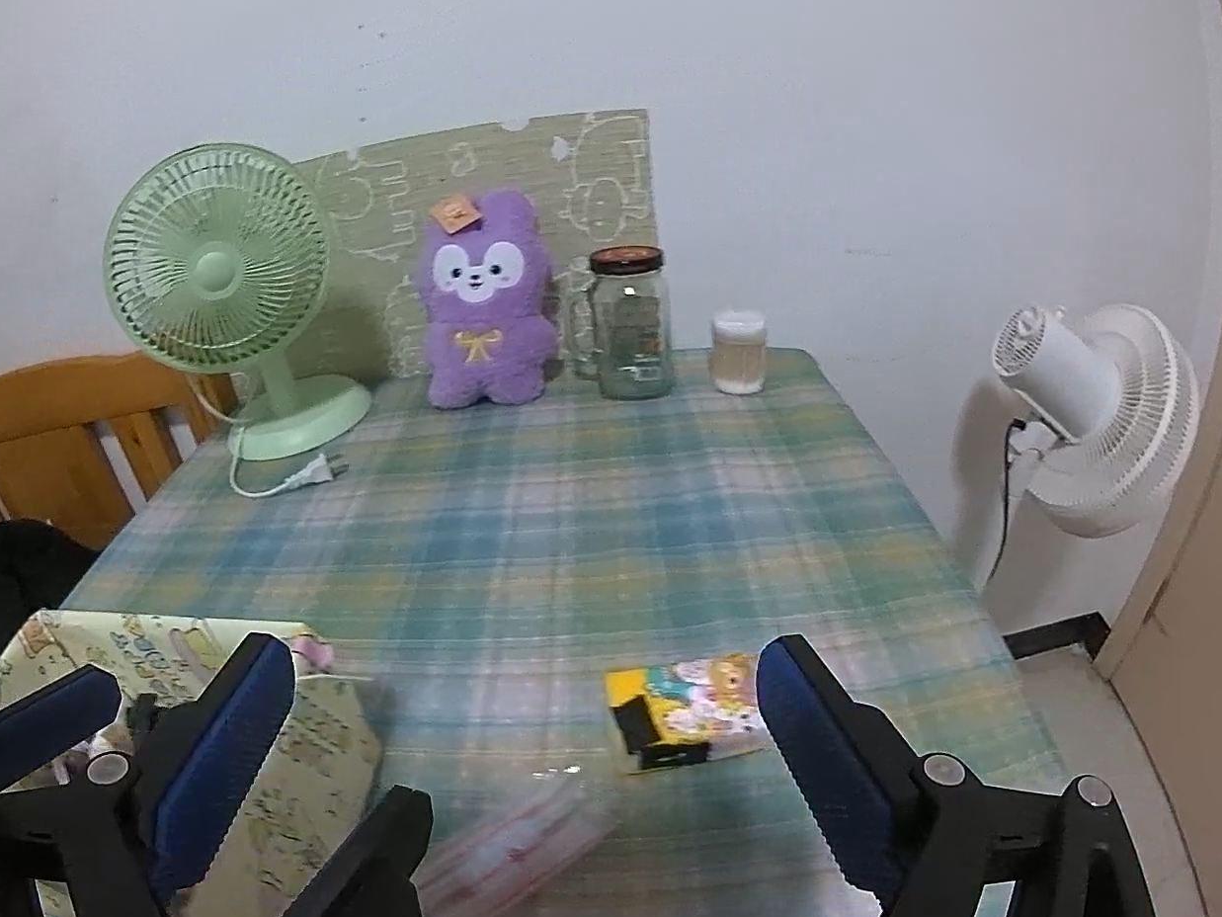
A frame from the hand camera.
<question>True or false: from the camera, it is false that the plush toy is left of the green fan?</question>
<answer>True.</answer>
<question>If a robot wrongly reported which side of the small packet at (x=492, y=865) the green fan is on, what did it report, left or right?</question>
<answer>Right.</answer>
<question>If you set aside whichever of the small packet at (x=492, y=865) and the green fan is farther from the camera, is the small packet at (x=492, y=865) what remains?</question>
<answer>Yes.</answer>
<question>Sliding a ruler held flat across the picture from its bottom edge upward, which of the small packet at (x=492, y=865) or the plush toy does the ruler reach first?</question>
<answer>The small packet.</answer>
